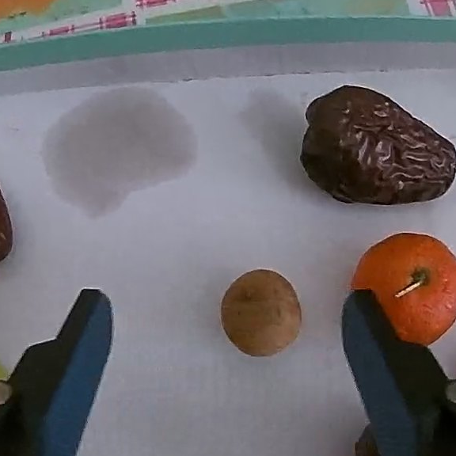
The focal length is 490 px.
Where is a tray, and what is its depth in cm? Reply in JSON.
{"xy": [218, 454], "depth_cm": 14.1}
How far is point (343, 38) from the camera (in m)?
0.167
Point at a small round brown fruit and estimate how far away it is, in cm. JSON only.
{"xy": [258, 308], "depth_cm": 13.8}
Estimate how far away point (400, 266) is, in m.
0.131
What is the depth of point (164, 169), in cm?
17.5
